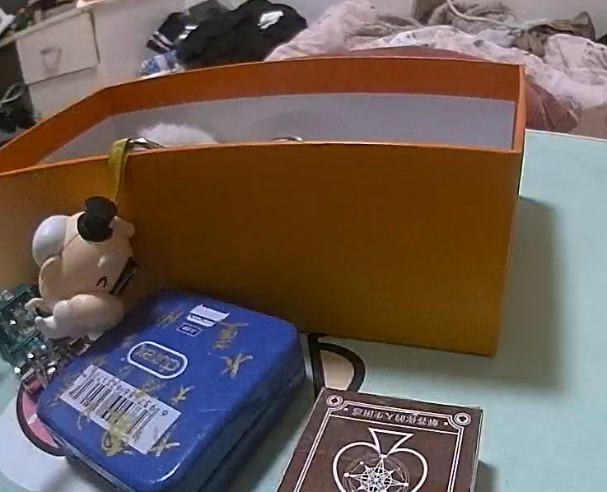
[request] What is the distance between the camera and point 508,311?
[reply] 16.4 centimeters
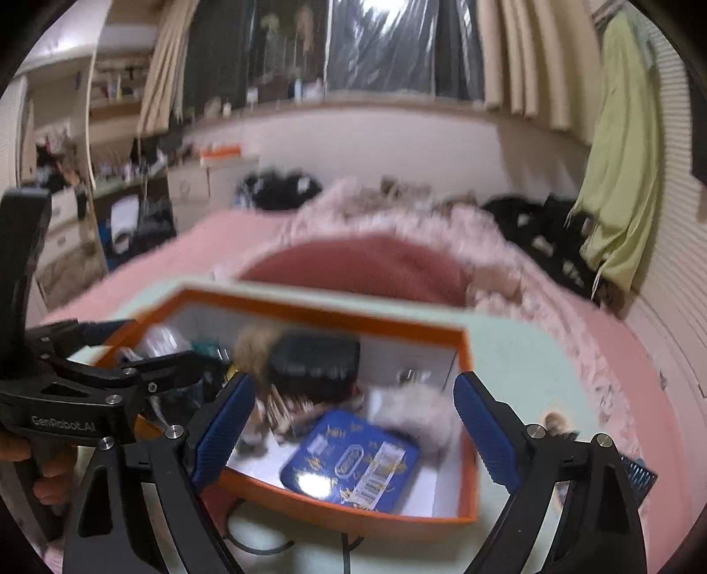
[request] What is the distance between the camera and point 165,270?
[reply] 72.5 centimeters
